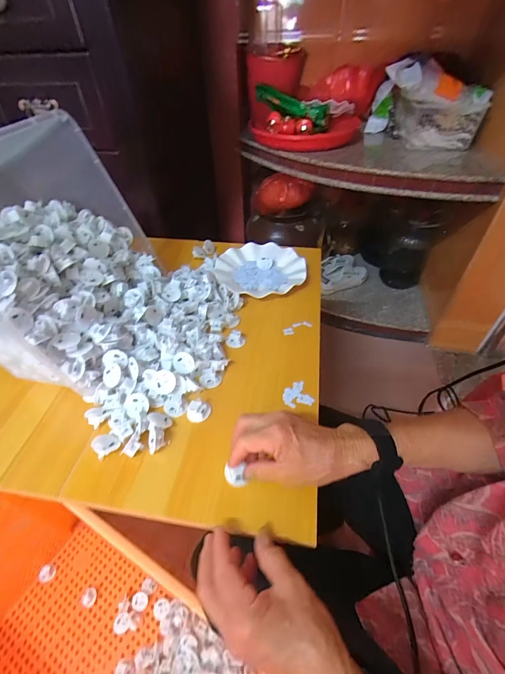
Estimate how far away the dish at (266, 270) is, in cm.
66.0
